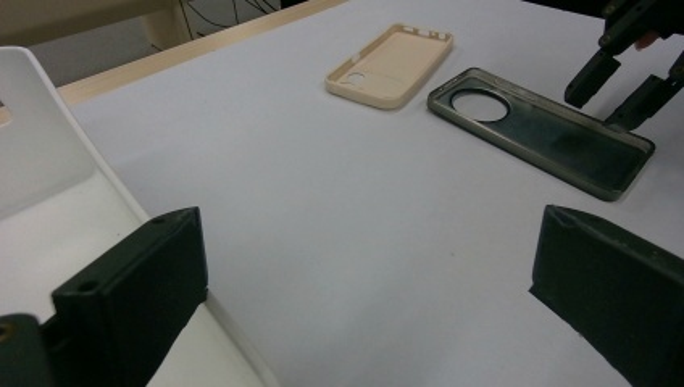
Query: Say how far pixel (x=226, y=181) is from pixel (x=171, y=318). (in m)
Result: 0.195
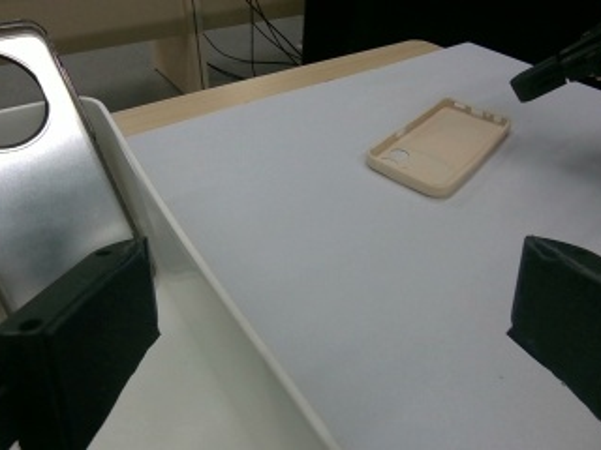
Query: Say how far pixel (x=410, y=300) is from pixel (x=545, y=180). (in m)
Result: 0.205
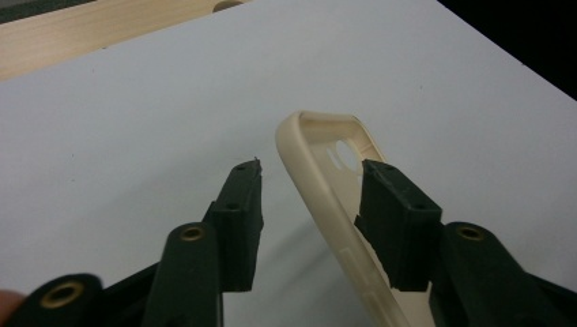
Query: Say how far pixel (x=547, y=131) is from pixel (x=464, y=232). (in m)
Result: 0.339
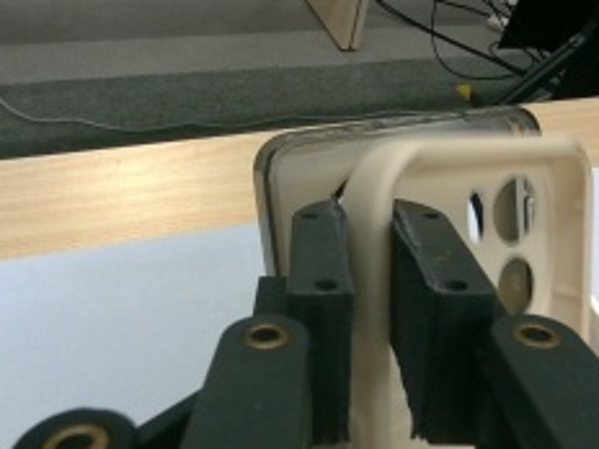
Query: Say how far pixel (x=156, y=393) is from pixel (x=331, y=292). (in m)
Result: 0.169
